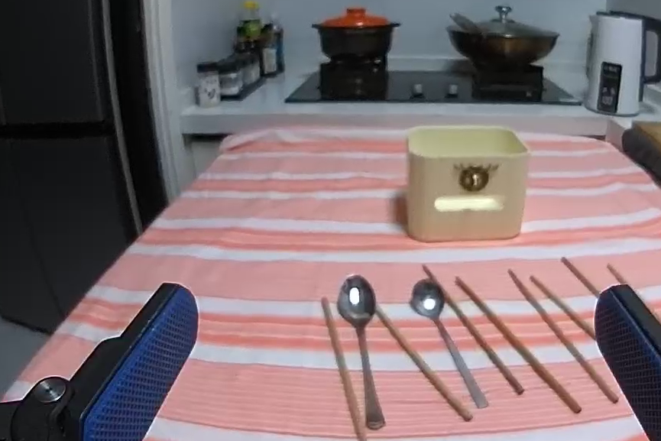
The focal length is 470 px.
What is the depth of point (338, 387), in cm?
39.2
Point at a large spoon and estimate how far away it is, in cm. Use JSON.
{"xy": [354, 301], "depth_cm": 49.2}
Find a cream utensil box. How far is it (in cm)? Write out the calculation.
Position in the image: (464, 173)
Edge pixels: (407, 183), (526, 183)
Size in pixels = 526 - 407 = 119 px
True size ≈ 16.1 cm
Depth = focal length × true size / size in pixels = 470 × 16.1 / 119 = 63.6 cm
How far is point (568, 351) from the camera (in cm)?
42.5
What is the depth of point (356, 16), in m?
1.296
